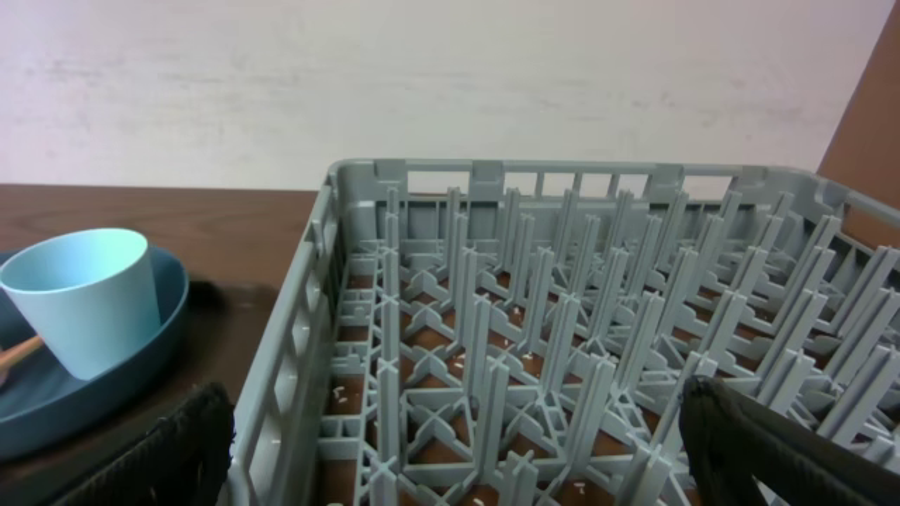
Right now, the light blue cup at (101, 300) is 26.9 cm from the gripper tips.
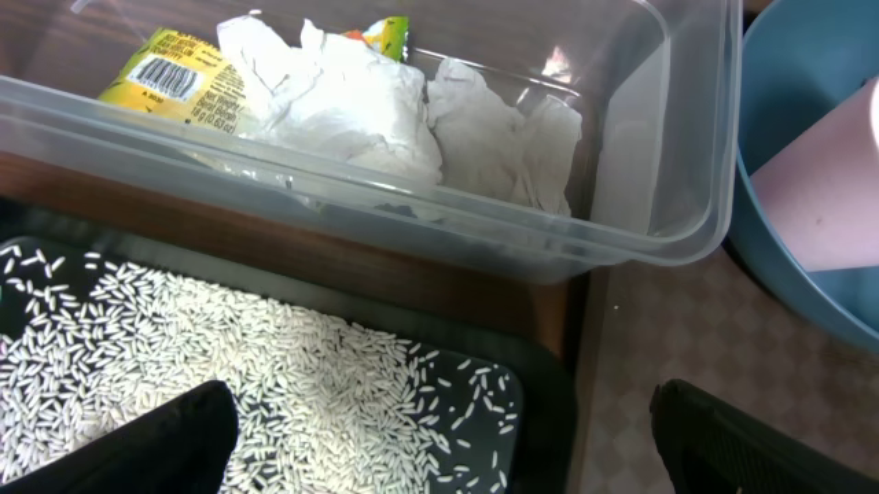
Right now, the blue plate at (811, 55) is 30.1 cm from the gripper tips.
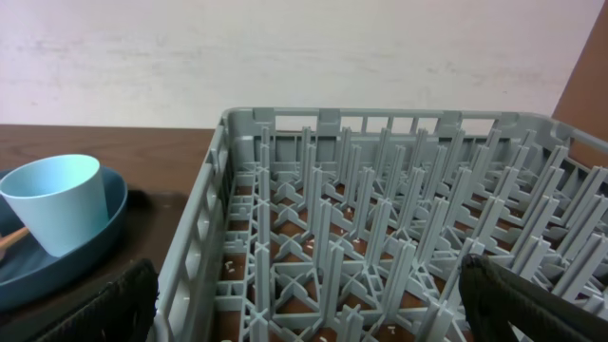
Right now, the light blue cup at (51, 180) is 32.7 cm from the gripper tips.
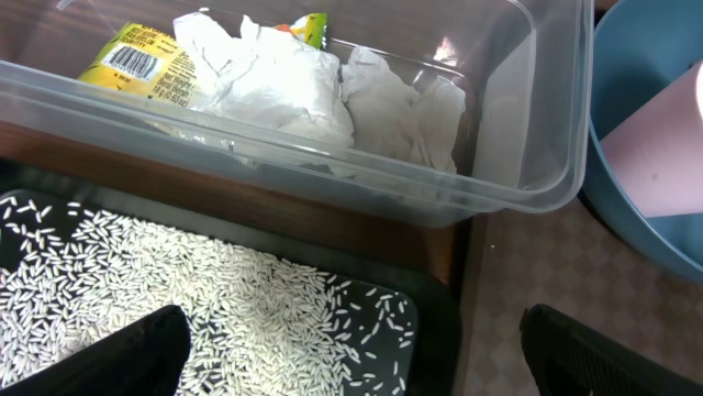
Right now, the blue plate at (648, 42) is 30.1 cm from the gripper tips.
